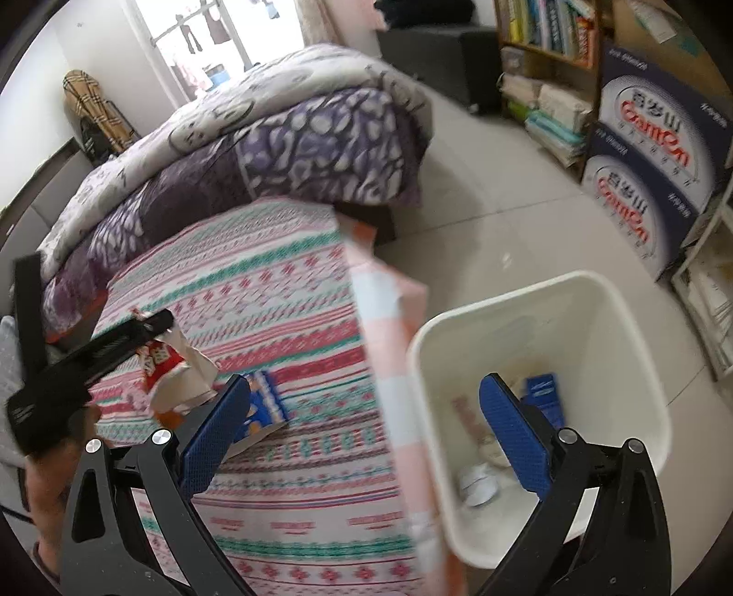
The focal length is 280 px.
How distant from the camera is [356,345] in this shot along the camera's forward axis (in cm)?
24.1

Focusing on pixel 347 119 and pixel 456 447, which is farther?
pixel 347 119

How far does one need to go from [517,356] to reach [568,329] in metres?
0.07

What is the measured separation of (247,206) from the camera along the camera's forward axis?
42.0 centimetres

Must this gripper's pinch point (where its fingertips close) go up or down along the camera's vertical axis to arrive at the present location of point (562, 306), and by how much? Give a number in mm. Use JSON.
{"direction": "up", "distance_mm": 29}

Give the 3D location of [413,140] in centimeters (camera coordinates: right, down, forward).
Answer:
(8.7, -29.5, 46.1)

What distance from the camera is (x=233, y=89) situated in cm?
50.5

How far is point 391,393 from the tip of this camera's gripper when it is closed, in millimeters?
93

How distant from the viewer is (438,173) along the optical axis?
75.7 cm

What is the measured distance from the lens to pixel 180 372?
17.6 centimetres

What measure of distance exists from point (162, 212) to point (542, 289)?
0.62 metres

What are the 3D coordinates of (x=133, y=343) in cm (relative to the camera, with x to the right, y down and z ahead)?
(-14.9, 2.8, 13.2)

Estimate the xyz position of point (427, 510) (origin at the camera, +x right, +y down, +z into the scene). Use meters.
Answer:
(0.044, 0.153, 0.159)

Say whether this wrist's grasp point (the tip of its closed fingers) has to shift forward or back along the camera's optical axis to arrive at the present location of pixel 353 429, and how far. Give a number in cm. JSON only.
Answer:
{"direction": "forward", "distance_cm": 7.4}

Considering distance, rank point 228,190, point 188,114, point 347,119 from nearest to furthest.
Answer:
point 347,119 → point 228,190 → point 188,114

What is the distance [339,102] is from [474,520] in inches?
25.93

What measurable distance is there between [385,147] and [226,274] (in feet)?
1.00

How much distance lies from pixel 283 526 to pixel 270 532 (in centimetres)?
1.7

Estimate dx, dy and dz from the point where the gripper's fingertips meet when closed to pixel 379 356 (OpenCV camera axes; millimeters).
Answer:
(9, 11, 102)

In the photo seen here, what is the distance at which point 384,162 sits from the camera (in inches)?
16.05

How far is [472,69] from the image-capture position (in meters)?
0.73

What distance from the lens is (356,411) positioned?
210 millimetres

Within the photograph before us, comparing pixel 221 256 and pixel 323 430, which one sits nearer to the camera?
pixel 323 430

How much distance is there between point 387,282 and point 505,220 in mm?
493

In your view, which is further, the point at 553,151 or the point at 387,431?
the point at 553,151

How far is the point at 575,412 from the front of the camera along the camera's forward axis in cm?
29.0

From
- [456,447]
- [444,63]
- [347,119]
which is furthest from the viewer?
[444,63]
